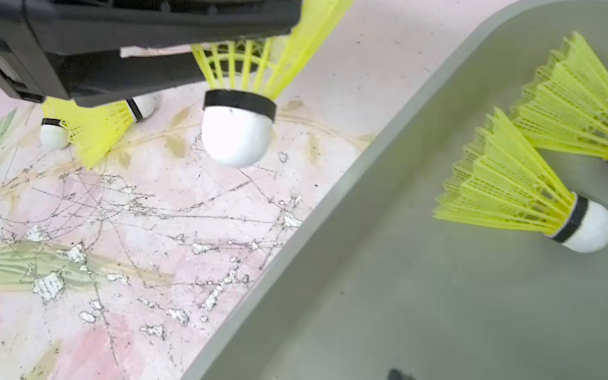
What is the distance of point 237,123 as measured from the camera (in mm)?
141

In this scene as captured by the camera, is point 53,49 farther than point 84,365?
No

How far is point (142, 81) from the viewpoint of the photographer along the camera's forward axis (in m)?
0.146

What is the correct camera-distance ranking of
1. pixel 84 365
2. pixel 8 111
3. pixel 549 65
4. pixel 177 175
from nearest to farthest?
1. pixel 549 65
2. pixel 84 365
3. pixel 177 175
4. pixel 8 111

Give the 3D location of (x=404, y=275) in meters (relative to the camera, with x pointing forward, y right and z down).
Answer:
(0.251, 0.057, 0.046)

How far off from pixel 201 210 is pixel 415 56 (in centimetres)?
19.9

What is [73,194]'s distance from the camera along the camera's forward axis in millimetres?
332

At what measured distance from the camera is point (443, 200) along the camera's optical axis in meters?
0.241

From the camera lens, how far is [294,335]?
0.789ft

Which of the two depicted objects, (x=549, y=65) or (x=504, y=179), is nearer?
(x=504, y=179)

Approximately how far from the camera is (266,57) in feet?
0.457

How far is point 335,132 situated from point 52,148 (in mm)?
261

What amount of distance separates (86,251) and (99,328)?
2.41 inches

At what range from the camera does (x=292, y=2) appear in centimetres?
13.5

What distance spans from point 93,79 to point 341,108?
0.206 m

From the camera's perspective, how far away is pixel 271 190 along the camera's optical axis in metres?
0.296

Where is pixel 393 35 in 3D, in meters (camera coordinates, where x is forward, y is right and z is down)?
(0.337, 0.071, -0.118)

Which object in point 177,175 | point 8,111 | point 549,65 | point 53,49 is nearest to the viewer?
point 53,49

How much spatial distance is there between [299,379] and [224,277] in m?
0.079

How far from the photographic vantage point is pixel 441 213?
0.238m

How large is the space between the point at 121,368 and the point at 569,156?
1.013 feet

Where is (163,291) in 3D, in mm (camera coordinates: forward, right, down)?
(278, -100, 66)

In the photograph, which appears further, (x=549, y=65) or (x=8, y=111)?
(x=8, y=111)
